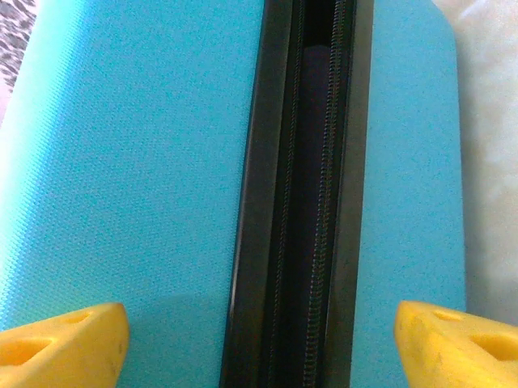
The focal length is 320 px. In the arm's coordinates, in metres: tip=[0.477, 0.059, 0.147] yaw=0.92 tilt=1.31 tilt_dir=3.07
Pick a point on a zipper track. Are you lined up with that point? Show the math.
Zipper track: pixel (313, 322)
Spot straight below the gripper: (320, 321)
Gap right in the image: about -0.001 m
Gap up in the image: about -0.001 m
Image right, in the arm's axes = (cos(yaw), sin(yaw)) = (cos(0.92), sin(0.92)) = (0.606, 0.796)
Image up, in the arm's axes = (-sin(yaw), cos(yaw)) = (-0.796, 0.606)
Move = gap right * image right + gap up * image up = -0.001 * (0.606, 0.796) + (-0.001) * (-0.796, 0.606) = (0.000, -0.001) m
Goal = tip + move = (0.477, 0.059) + (0.000, -0.001) = (0.477, 0.058) m
Distance to move = sqrt(0.000^2 + (-0.001)^2) = 0.001 m
Lined up (within 0.02 m)? 0.001 < 0.02, so yes
